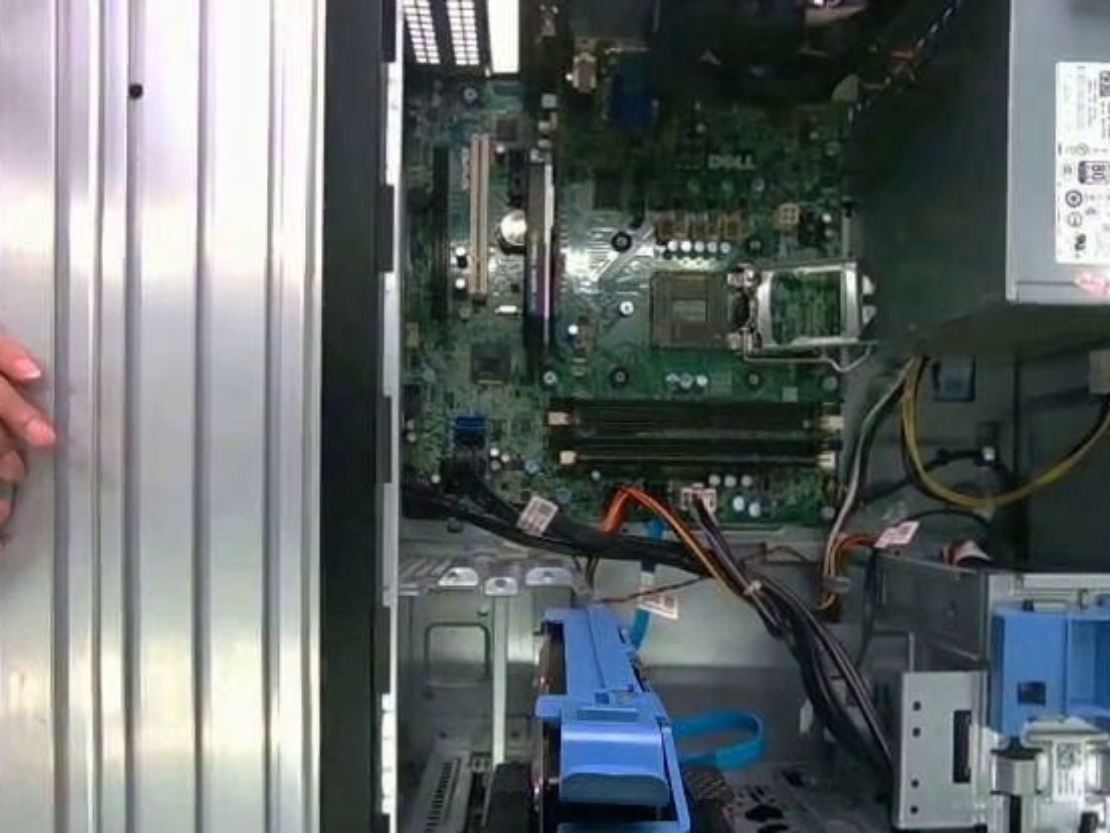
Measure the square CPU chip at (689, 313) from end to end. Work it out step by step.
Real size: about 4.2 cm
Endpoints: (689, 272), (689, 347)
Apparent size = 347 - 272 = 75 px
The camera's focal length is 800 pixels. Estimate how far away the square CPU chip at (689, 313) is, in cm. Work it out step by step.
Distance = focal length * real size / apparent size = 800 * 4.2 / 75 = 44.8 cm
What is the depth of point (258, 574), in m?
0.458
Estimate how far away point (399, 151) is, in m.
0.293
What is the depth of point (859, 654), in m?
0.393
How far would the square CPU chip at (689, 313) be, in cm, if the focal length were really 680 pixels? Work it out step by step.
Distance = focal length * real size / apparent size = 680 * 4.2 / 75 = 38.1 cm
